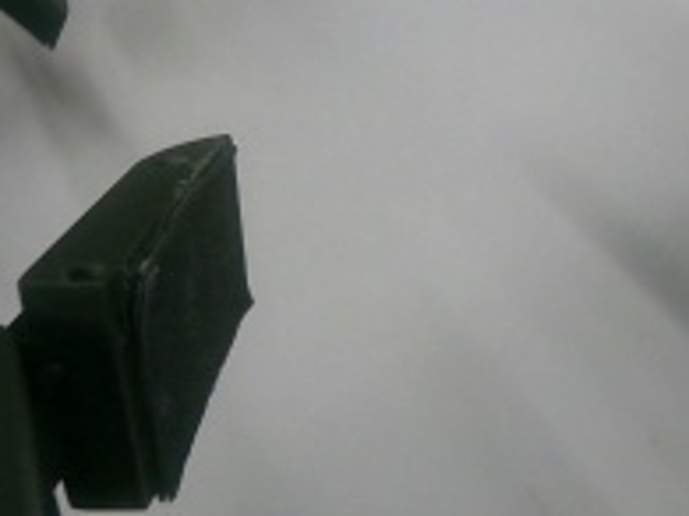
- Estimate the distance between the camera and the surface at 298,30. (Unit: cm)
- roughly 30.2 centimeters
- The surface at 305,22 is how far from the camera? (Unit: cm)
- roughly 30.3 centimeters
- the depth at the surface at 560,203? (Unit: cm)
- roughly 22.7 centimeters
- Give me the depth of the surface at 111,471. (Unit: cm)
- roughly 8.1 centimeters
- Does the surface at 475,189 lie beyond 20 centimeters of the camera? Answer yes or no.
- yes
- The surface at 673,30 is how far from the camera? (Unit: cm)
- roughly 24.8 centimeters
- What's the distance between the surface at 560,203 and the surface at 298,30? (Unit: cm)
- roughly 13.4 centimeters
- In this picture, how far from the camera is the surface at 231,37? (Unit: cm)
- roughly 31.1 centimeters
